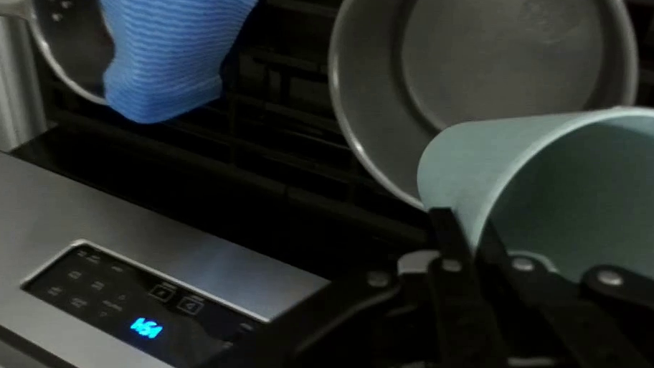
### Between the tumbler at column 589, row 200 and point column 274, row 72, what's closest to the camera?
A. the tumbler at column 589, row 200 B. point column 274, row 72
A.

